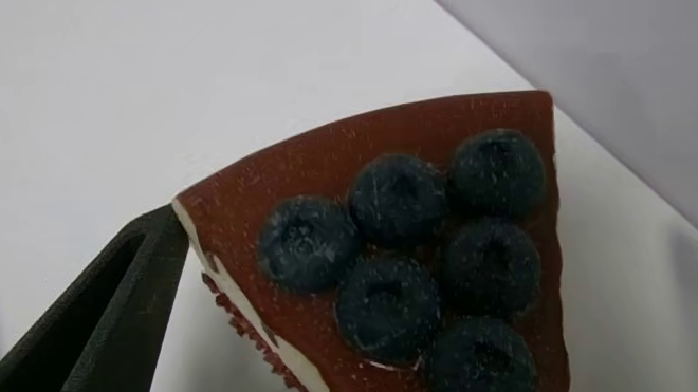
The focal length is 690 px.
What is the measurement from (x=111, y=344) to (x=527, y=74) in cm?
13.8

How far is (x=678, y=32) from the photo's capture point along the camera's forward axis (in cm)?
14.3

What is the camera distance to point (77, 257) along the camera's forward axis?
164mm

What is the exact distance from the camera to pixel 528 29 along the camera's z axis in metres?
0.181

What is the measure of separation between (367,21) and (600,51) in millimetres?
69

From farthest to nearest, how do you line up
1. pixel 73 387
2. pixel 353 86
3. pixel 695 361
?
1. pixel 353 86
2. pixel 695 361
3. pixel 73 387

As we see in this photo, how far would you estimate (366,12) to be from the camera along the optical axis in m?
0.207

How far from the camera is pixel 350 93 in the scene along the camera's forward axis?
188 mm

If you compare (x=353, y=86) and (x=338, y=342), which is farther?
(x=353, y=86)

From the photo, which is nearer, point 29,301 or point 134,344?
point 134,344

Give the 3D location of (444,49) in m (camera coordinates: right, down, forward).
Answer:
(0.027, -0.041, 0.199)

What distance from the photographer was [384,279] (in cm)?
9.3

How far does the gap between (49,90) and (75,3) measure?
0.031 meters

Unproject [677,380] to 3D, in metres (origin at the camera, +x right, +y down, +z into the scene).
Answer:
(0.076, 0.043, 0.151)

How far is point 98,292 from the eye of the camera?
10.4cm

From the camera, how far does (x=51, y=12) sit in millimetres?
204
